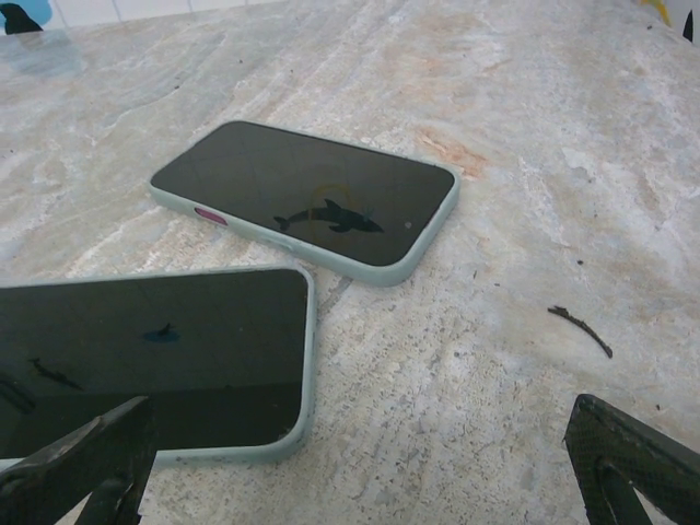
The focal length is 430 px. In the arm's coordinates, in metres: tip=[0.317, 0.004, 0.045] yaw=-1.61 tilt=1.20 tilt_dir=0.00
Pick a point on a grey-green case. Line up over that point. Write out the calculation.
Grey-green case: at (290, 443)
Where the gripper would land: (376, 476)
Error right in the picture ~ -0.024 m
Error up in the picture ~ 0.007 m
Picture right, in the arm's axes = (cos(yaw), sin(yaw)) = (cos(-1.61), sin(-1.61)) = (-0.039, -0.999)
Picture up, in the arm's axes = (-sin(yaw), cos(yaw)) = (0.999, -0.039)
Move = error right * picture right + error up * picture up = -0.024 * (-0.039, -0.999) + 0.007 * (0.999, -0.039) = (0.008, 0.024) m
Target = tip + move = (0.317, 0.004) + (0.008, 0.024) = (0.325, 0.028) m
Distance to move = sqrt(0.008**2 + 0.024**2) = 0.025 m
Already lined up (within 0.02 m)? 0.025 >= 0.02, so no
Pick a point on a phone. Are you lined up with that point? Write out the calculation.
Phone: at (361, 212)
Where the gripper would land: (376, 476)
Error right in the picture ~ -0.003 m
Error up in the picture ~ 0.103 m
Picture right, in the arm's axes = (cos(yaw), sin(yaw)) = (cos(-1.61), sin(-1.61)) = (-0.039, -0.999)
Picture up, in the arm's axes = (-sin(yaw), cos(yaw)) = (0.999, -0.039)
Move = error right * picture right + error up * picture up = -0.003 * (-0.039, -0.999) + 0.103 * (0.999, -0.039) = (0.103, -0.001) m
Target = tip + move = (0.317, 0.004) + (0.103, -0.001) = (0.420, 0.003) m
Distance to move = sqrt(0.103**2 + (-0.001)**2) = 0.103 m
Lined up (within 0.02 m)? 0.103 >= 0.02, so no
